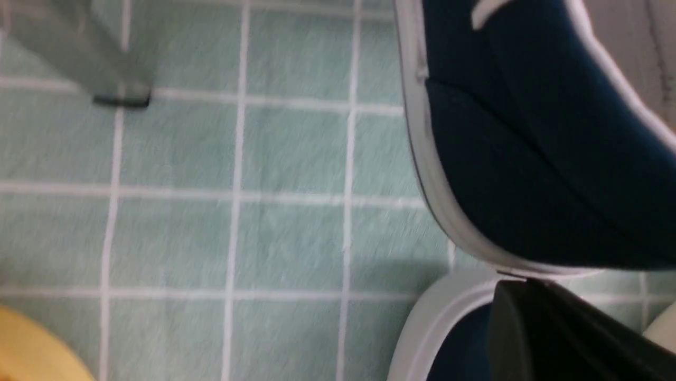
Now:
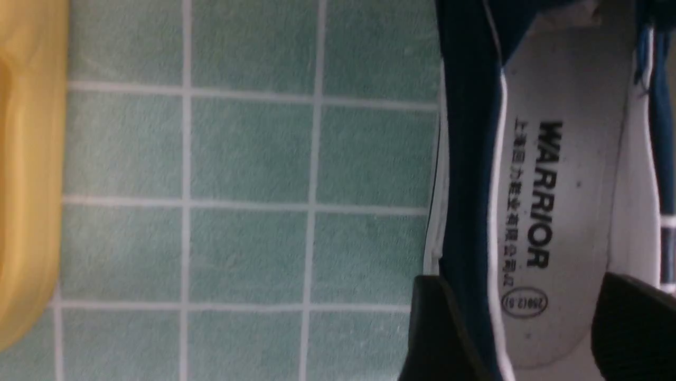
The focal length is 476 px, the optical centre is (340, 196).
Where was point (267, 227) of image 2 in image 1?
out of view
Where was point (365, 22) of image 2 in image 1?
out of view
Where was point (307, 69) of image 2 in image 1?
out of view
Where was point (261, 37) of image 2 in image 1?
out of view
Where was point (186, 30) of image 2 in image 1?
out of view
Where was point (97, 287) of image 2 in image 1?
out of view
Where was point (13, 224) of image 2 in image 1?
out of view
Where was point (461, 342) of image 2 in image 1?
on the gripper
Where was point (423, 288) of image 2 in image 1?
on the gripper
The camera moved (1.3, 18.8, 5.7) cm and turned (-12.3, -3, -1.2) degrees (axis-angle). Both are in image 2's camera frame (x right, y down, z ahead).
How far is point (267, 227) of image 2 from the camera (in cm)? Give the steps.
Match in image 1: out of view, so can't triangulate
Depth by eye ≈ 18.4 cm
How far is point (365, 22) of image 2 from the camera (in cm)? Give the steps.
Match in image 1: out of view, so can't triangulate
Depth by eye ≈ 17.5 cm
